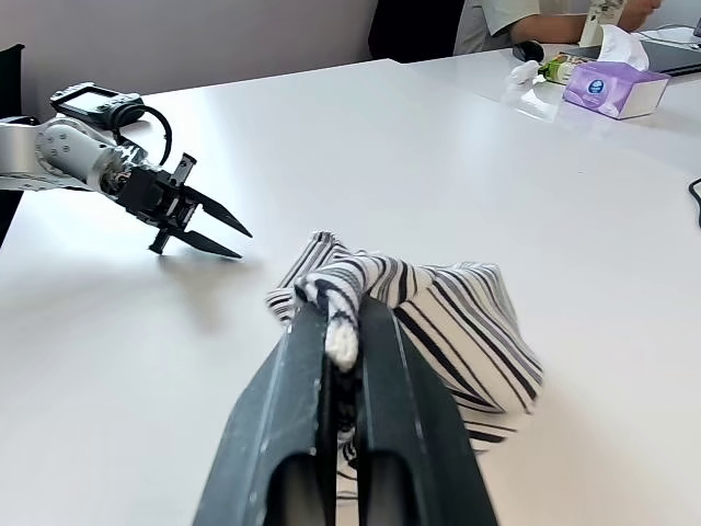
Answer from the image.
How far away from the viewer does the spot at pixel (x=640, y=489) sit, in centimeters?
19.5 centimeters.

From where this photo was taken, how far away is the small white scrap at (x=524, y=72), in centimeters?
72.0 centimeters.

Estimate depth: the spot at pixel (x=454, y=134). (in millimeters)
551 millimeters.

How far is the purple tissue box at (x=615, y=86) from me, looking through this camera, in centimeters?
56.5 centimeters.

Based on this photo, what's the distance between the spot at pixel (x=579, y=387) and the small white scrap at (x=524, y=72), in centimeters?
74.4 centimeters.

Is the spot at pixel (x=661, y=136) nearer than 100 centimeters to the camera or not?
Yes.

